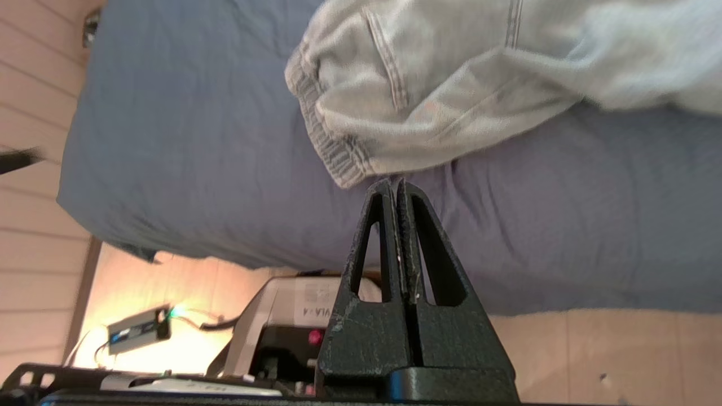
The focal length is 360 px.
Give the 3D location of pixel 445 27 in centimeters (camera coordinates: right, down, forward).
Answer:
(7.0, -15.0, 30.9)

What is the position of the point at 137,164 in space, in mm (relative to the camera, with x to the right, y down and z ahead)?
(-351, -60, 556)

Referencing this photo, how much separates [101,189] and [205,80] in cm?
25.2

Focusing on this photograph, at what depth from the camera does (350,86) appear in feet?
1.123

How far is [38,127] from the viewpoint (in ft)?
4.127

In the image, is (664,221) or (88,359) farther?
(88,359)

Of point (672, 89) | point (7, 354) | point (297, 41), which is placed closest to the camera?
point (672, 89)

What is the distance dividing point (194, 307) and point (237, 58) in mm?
982

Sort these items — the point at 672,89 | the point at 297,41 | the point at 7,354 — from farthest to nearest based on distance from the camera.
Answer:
1. the point at 7,354
2. the point at 297,41
3. the point at 672,89

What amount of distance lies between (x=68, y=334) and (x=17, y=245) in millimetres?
416

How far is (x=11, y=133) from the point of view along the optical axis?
1196mm

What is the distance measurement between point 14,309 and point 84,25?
3.338 feet

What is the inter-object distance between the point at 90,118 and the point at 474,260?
2.135 ft

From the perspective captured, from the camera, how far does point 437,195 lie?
0.397 m

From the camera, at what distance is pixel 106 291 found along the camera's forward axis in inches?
54.39

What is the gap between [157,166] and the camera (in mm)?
543

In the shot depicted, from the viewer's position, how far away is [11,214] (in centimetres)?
119.5

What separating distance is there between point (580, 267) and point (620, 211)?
8.3 centimetres

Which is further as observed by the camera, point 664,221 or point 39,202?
point 39,202

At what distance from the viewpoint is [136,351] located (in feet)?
4.194

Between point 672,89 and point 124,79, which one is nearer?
point 672,89

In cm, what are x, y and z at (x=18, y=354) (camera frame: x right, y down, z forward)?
(-119.9, 52.7, 124.1)

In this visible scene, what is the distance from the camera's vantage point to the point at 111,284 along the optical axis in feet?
4.517
